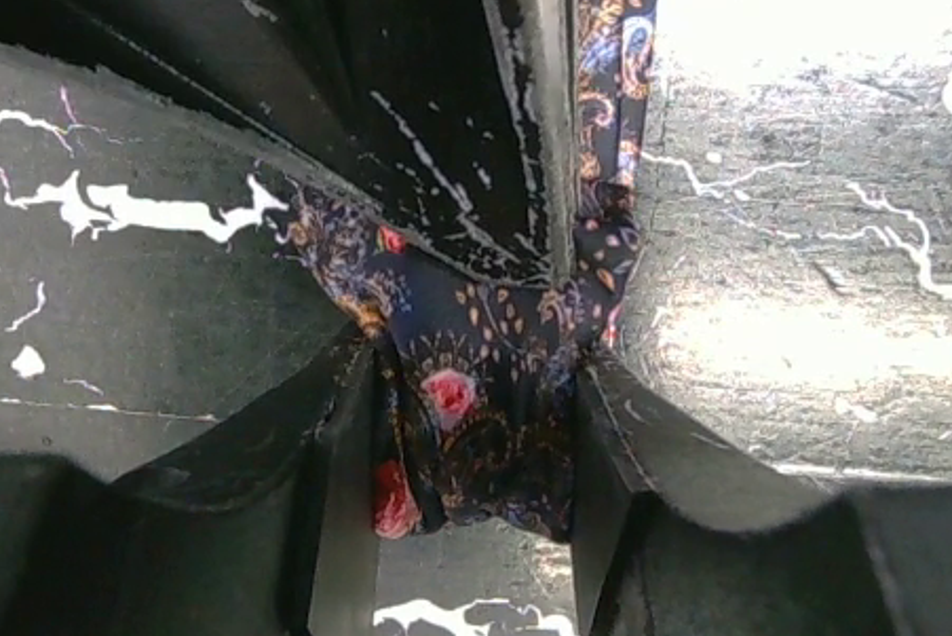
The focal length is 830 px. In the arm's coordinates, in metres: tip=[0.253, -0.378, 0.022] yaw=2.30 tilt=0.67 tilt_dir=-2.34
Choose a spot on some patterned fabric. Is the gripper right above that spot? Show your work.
Patterned fabric: pixel (478, 358)
Spot straight below the gripper: (482, 334)
Error right in the image ≈ 0.001 m
Error up in the image ≈ 0.004 m
Image right, in the arm's axes = (cos(yaw), sin(yaw)) = (cos(2.30), sin(2.30)) = (-0.666, 0.746)
Image up, in the arm's axes = (-sin(yaw), cos(yaw)) = (-0.746, -0.666)
Move = error right * image right + error up * image up = 0.001 * (-0.666, 0.746) + 0.004 * (-0.746, -0.666) = (-0.004, -0.002) m
Target = tip + move = (0.253, -0.378) + (-0.004, -0.002) = (0.249, -0.380) m
Length of the move = sqrt((-0.004)^2 + (-0.002)^2) = 0.004 m
Lined up (within 0.02 m)? 0.004 < 0.02, so yes
